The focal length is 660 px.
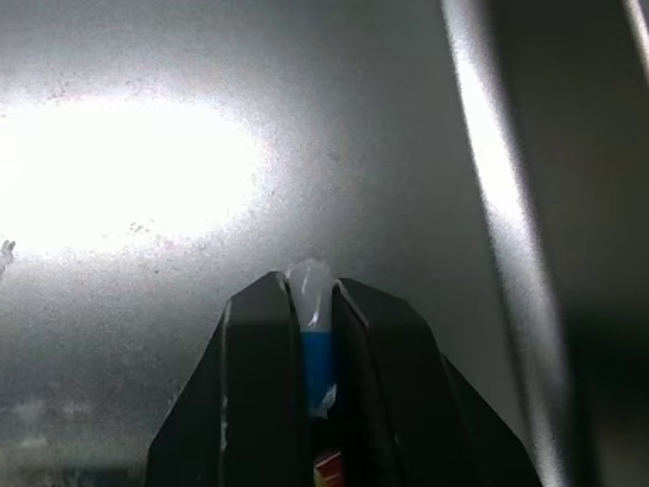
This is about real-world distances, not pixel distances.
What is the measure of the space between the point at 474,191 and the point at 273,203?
3.6 cm

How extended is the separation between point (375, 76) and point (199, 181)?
0.127ft

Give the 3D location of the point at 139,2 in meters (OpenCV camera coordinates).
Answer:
(-0.034, -0.045, 0.118)

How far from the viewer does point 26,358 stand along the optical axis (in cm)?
9.7

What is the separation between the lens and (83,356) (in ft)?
0.323

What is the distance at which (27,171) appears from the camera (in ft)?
0.345

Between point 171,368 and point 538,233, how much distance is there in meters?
0.065

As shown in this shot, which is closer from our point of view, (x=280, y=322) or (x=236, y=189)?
(x=280, y=322)

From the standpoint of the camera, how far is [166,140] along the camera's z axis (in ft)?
0.366

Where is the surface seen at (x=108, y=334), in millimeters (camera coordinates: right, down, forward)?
(-34, 14, 100)

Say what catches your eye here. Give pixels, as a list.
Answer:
- blue-white capsule [312,342]

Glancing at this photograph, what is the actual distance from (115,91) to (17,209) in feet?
0.088

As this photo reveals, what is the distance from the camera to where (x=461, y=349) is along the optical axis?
110 millimetres

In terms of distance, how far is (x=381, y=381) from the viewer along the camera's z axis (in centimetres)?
7.1

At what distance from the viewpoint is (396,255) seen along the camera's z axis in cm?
11.3

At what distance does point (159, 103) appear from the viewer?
0.113 m

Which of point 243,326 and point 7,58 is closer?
point 243,326

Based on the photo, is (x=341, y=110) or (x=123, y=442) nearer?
(x=123, y=442)
